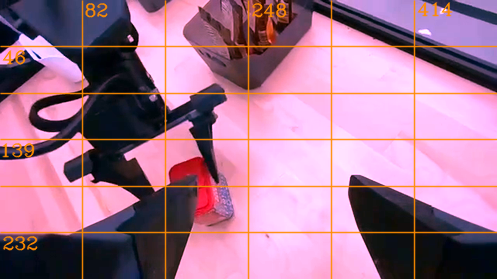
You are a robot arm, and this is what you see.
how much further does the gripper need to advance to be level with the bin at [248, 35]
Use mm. 321 millimetres
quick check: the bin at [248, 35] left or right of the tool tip Left
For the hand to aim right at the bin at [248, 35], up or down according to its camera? Up
